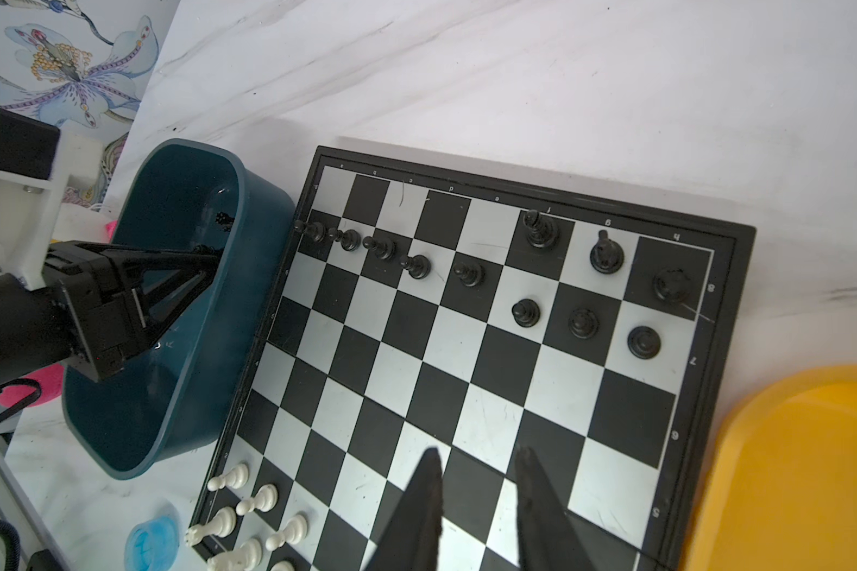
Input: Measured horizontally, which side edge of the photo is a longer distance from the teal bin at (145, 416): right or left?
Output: right
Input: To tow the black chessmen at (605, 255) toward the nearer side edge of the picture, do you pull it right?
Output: yes
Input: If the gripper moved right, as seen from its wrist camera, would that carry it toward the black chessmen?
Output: yes
